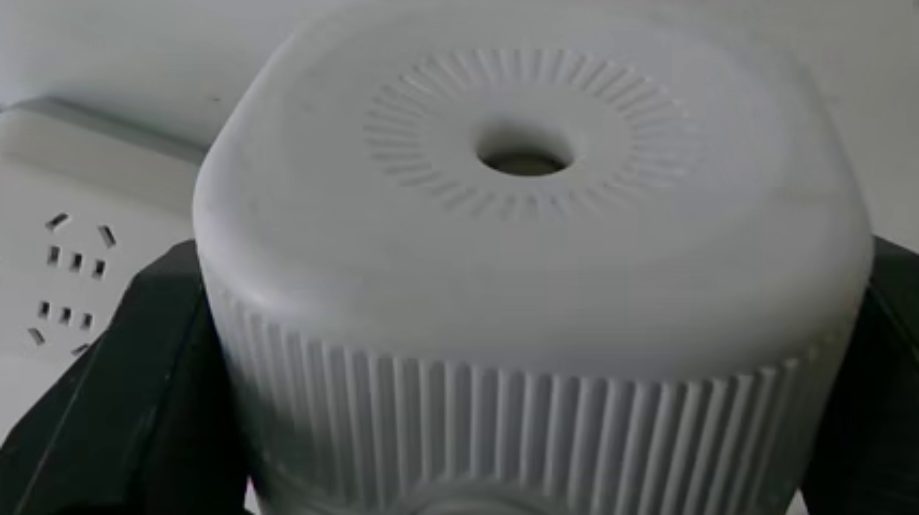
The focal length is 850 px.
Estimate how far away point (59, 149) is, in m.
0.225
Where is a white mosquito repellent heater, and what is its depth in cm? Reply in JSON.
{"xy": [533, 249], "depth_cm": 6.5}
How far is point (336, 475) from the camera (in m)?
0.070
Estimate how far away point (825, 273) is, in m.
0.063
